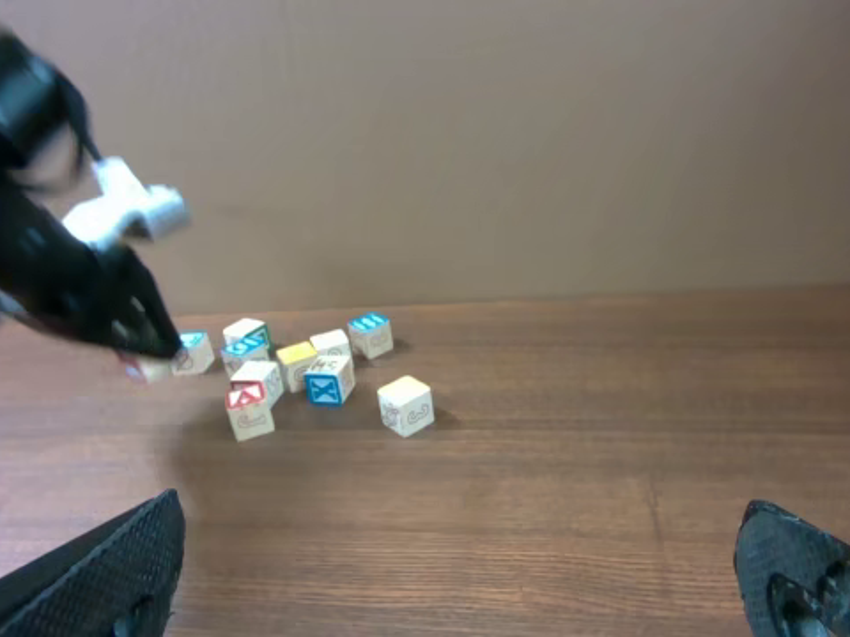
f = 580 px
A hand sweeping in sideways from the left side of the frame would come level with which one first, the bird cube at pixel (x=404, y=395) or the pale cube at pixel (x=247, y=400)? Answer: the pale cube
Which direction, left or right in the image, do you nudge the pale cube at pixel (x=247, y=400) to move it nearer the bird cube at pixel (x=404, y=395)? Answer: right
